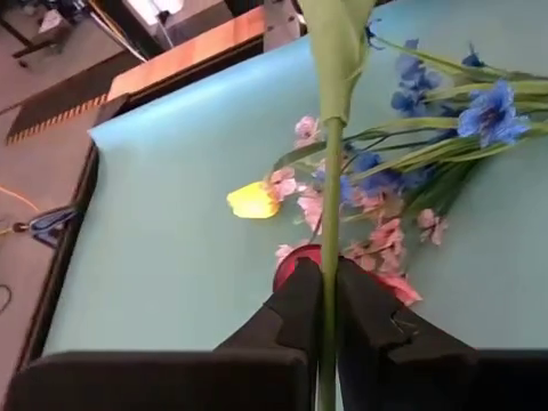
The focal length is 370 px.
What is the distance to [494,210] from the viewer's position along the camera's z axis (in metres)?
0.264

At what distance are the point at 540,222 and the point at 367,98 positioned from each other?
19.5 cm

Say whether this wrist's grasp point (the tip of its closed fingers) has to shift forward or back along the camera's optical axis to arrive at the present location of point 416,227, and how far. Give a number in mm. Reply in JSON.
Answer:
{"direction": "forward", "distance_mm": 172}

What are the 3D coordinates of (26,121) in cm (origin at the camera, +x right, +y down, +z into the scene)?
(-198.5, -67.5, 303.6)

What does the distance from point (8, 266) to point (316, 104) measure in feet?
7.783

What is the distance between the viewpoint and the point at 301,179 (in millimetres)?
330

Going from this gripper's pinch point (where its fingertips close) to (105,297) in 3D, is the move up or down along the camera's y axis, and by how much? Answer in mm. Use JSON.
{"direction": "down", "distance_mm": 79}

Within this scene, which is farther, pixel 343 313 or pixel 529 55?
pixel 529 55

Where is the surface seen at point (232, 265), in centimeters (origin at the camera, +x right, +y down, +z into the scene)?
(-3.9, 5.6, 34.8)

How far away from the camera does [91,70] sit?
2.957 metres

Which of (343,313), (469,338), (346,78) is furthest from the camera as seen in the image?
(469,338)

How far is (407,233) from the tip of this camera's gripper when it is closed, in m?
0.196

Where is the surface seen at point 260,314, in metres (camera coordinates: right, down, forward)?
(-0.002, 0.021, 0.070)

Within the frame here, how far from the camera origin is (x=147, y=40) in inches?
73.04

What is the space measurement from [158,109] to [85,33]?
3565 millimetres

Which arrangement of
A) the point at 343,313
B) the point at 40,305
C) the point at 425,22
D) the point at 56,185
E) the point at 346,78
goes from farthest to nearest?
the point at 56,185
the point at 40,305
the point at 425,22
the point at 346,78
the point at 343,313

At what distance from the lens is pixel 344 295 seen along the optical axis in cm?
8.1

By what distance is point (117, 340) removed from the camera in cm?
36.7

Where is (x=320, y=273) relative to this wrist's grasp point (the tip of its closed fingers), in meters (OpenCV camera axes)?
(-0.003, -0.003, -0.016)

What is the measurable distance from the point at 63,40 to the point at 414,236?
164.76 inches

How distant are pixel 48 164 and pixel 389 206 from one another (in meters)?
2.765

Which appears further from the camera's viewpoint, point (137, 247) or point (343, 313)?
point (137, 247)

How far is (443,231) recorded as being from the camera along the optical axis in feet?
0.898

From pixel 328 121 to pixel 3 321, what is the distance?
2.352 meters

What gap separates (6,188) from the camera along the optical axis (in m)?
2.624

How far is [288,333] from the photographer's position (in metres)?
0.062
